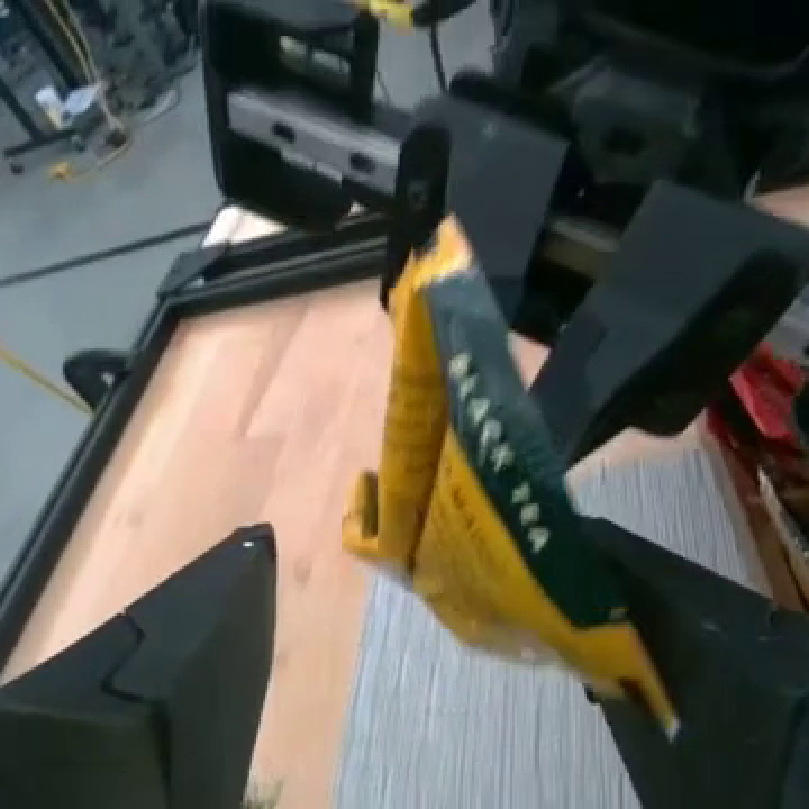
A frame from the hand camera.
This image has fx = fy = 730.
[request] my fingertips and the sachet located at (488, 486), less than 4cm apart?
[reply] yes
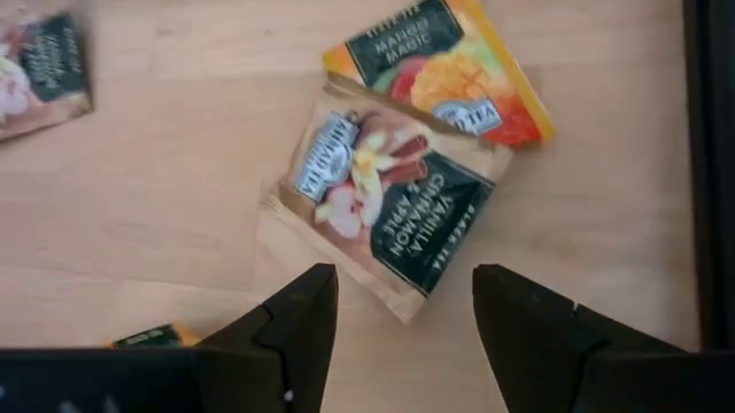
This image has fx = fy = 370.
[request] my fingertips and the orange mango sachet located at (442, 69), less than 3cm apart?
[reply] no
